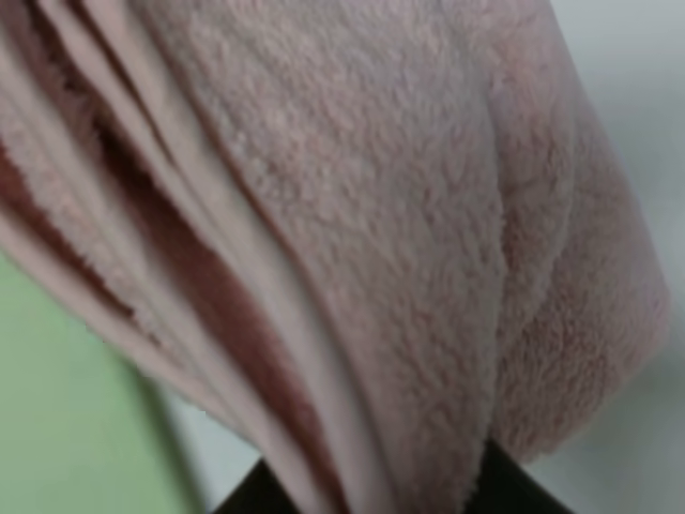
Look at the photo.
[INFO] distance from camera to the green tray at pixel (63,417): 19 centimeters
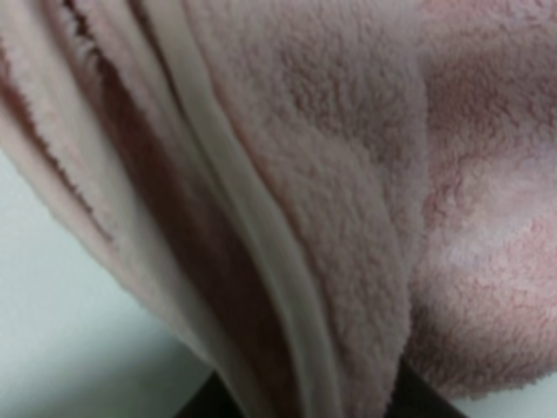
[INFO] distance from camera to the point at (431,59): 12 centimeters
